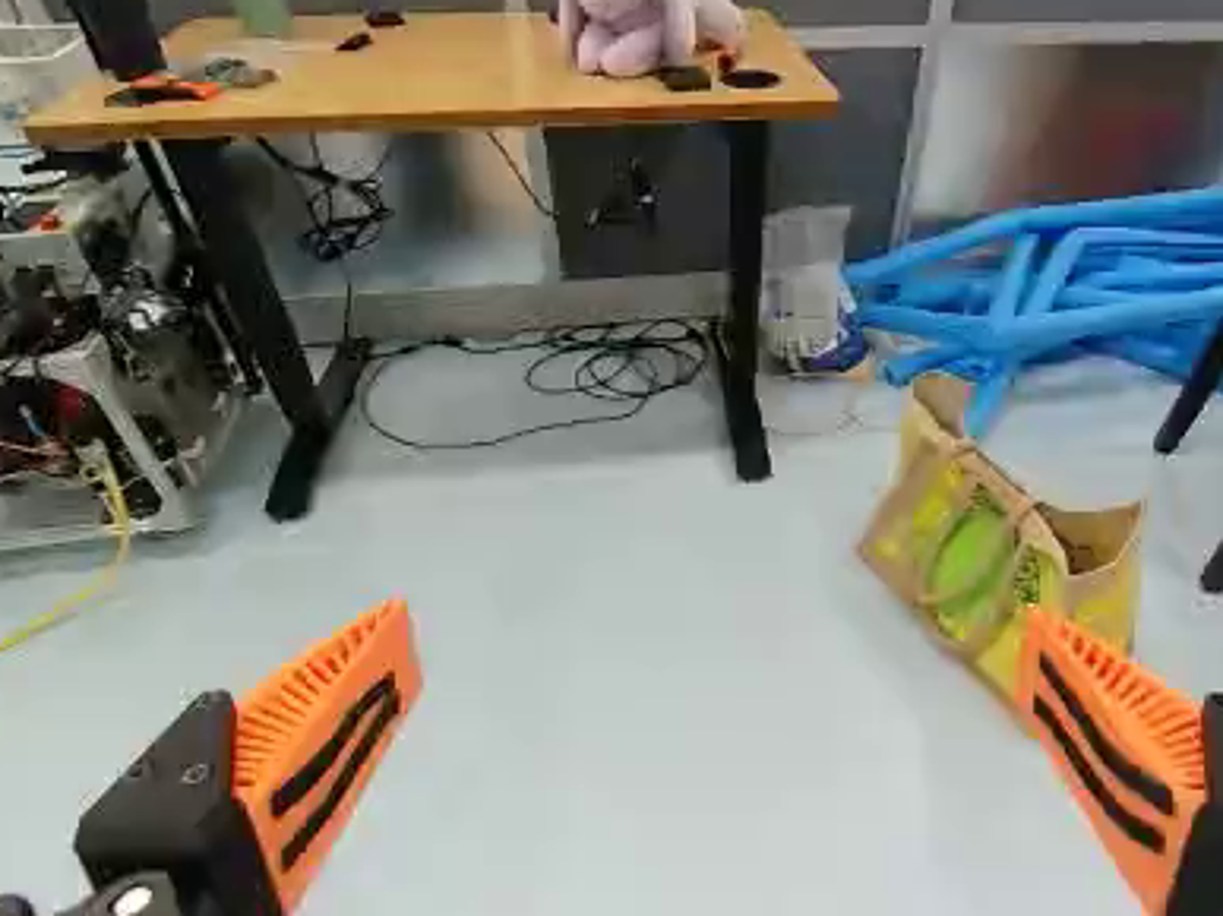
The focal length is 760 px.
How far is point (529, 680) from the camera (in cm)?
115.1
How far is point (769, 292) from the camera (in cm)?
167.4
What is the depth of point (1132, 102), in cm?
172.6
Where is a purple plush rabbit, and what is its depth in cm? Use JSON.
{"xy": [639, 7], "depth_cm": 104.1}
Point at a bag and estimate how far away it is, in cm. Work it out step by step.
Pixel: (962, 544)
Opposite edges: (895, 481), (1129, 638)
Size in the image = √((1129 − 895)² + (638 − 481)²) = 282 px
True size ≈ 41.8 cm
Depth = focal length × true size ÷ size in the image = 760 × 41.8 ÷ 282 = 112.7 cm
